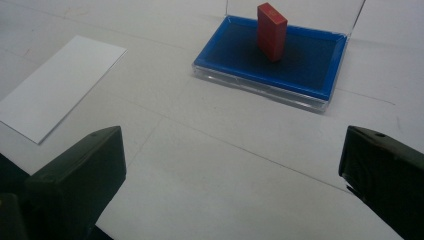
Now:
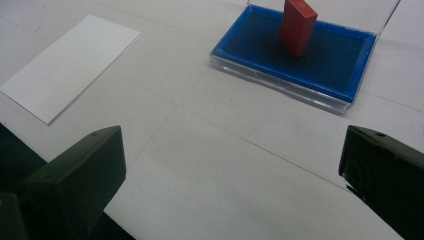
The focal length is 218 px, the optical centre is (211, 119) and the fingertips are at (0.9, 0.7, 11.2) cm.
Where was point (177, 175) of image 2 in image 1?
[166, 183]
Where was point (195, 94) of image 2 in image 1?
[180, 104]
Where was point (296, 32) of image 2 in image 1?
[270, 38]
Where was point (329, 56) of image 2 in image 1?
[304, 58]
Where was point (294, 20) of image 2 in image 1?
[267, 27]
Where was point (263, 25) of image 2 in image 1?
[241, 33]
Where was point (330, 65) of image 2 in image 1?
[306, 66]
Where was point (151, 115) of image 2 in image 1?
[139, 127]
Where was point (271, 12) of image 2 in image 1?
[248, 21]
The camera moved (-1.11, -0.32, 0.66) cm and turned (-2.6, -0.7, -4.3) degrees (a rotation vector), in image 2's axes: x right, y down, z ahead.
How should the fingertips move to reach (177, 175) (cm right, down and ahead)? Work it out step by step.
Match in image 1: (166, 183)
Lens distortion: small
Corrected for the turn = (166, 183) rotated by (2.6, 0.7, 4.3) degrees = (165, 169)
Disparity in x = 165 − 177 = -12 px
Pixels from centre = 165 − 211 = -46 px
Depth = (focal length × move right − pixels from centre × move ahead) / disparity = (218 × (-1.11) − (-46) × 0.66) / (-12) = (-241.98 − (-30.36)) / (-12) = -211.62 / (-12) = 17.6 cm
Right of the camera = (x − centre x) × depth / focal length = (177 − 211) × 17.6 / 218 = -2.7 cm
Down from the camera = (y − centre y) × depth / focal length = (175 − 119) × 17.6 / 218 = 4.5 cm
From the fingertips = (right, down, depth) − fingertips = (-2.7, 4.5, 17.6) − (0.9, 0.7, 11.2) = (-3.6, 3.8, 6.4) cm
Is that point where the fingertips would close? no
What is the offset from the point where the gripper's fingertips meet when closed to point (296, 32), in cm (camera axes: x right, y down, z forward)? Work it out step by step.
Match in image 1: (270, 38)
Lens distortion: small
Corrected for the turn = (270, 38) rotated by (2.6, 0.7, 4.3) degrees = (280, 31)
Disparity in x = 280 − 296 = -16 px
Pixels from centre = 280 − 211 = 69 px
Depth = (focal length × move right − pixels from centre × move ahead) / disparity = (218 × (-1.11) − 69 × 0.66) / (-16) = (-241.98 − 45.54) / (-16) = -287.52 / (-16) = 18.0 cm
Right of the camera = (x − centre x) × depth / focal length = (296 − 211) × 18.0 / 218 = 7.0 cm
Down from the camera = (y − centre y) × depth / focal length = (32 − 119) × 18.0 / 218 = -7.2 cm
From the fingertips = (right, down, depth) − fingertips = (7.0, -7.2, 18.0) − (0.9, 0.7, 11.2) = (6.1, -7.9, 6.8) cm
Is that point where the fingertips would close? no
